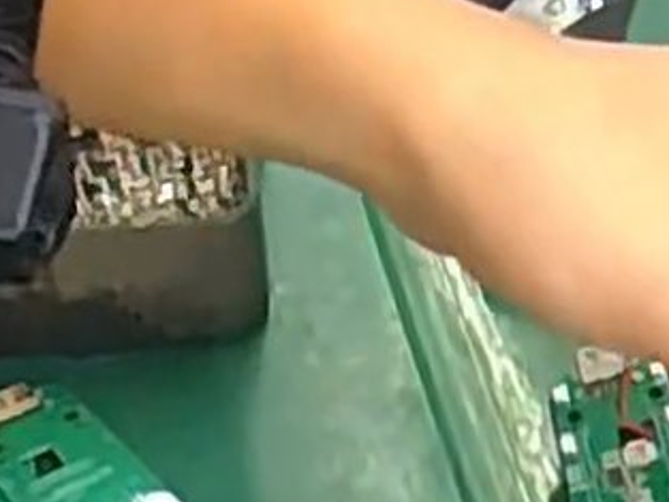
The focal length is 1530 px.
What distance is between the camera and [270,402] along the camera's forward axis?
40.3 centimetres

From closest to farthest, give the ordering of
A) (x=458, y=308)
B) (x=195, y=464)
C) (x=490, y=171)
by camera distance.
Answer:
1. (x=490, y=171)
2. (x=195, y=464)
3. (x=458, y=308)

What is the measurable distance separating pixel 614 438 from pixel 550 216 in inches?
4.41

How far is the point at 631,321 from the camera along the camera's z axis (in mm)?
272

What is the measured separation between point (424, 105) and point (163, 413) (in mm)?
158

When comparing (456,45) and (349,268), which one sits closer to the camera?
(456,45)

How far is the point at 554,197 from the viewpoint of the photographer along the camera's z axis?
0.275 metres

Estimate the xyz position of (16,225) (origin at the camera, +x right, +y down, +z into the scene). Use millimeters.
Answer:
(-55, -5, 272)

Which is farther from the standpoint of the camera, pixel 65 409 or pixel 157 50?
pixel 65 409

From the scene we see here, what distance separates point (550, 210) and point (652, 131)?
2.5 cm

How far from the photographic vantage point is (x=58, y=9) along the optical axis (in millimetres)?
290

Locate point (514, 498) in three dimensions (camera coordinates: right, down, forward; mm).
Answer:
(46, 63, 393)

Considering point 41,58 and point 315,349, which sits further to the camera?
point 315,349

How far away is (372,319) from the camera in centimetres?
42.8

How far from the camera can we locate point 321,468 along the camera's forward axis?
389 mm

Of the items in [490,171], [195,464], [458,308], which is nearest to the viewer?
[490,171]

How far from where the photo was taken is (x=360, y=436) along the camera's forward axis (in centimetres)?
39.7

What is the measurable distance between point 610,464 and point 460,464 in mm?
47

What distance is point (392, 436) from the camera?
0.398 metres

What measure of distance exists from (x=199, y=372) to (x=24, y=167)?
152 millimetres

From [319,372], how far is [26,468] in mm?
78

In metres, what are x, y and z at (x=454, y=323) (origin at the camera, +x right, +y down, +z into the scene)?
(0.034, 0.021, 0.438)

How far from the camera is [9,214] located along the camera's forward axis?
0.889ft
